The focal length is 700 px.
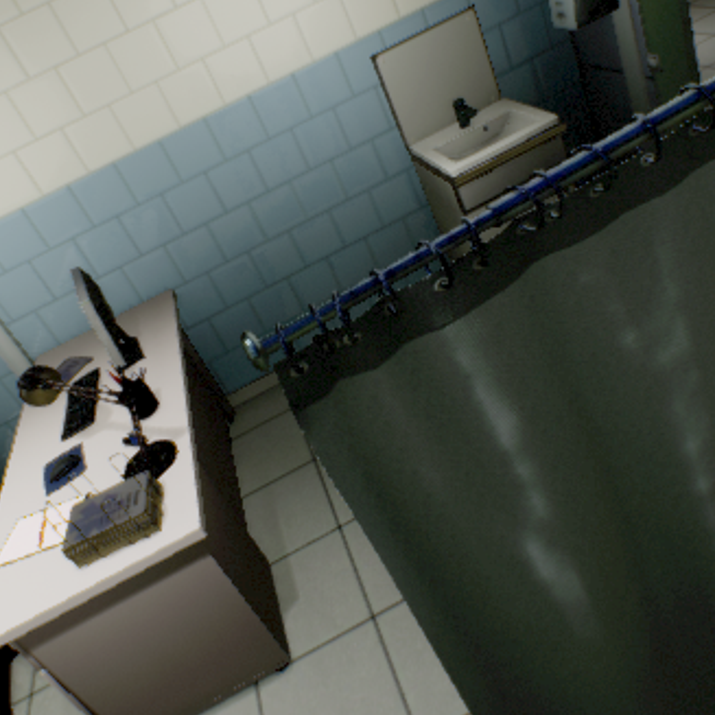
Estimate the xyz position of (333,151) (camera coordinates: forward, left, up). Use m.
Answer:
(3.68, 0.13, 1.12)

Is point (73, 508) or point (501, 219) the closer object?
point (501, 219)

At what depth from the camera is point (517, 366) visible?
0.92 m

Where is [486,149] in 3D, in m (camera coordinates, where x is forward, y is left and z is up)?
(3.29, -0.62, 1.01)

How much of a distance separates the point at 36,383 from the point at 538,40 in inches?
121

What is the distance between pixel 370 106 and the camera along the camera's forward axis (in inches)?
142

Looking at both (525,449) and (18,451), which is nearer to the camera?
(525,449)

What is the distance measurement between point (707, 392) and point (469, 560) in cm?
44

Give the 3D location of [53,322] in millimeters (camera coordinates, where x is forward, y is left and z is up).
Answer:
(3706, 1620, 200)

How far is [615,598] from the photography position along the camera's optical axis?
121 cm

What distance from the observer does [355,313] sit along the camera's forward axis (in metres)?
4.19

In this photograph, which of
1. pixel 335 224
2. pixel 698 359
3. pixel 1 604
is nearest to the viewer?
pixel 698 359

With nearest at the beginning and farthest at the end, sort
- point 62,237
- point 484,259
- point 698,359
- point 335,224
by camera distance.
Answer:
point 484,259 → point 698,359 → point 62,237 → point 335,224

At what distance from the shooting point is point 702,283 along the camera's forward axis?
3.21ft

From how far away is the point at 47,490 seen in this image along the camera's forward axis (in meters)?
2.68

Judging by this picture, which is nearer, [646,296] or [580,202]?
[580,202]

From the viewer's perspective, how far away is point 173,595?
2399 millimetres

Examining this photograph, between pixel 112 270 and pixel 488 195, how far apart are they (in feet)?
6.53

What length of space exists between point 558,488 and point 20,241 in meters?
3.23

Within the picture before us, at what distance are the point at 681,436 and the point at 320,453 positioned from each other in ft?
1.93

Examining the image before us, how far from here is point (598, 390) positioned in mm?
1029

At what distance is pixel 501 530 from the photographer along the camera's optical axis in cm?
106

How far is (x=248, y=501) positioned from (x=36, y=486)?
43.2 inches
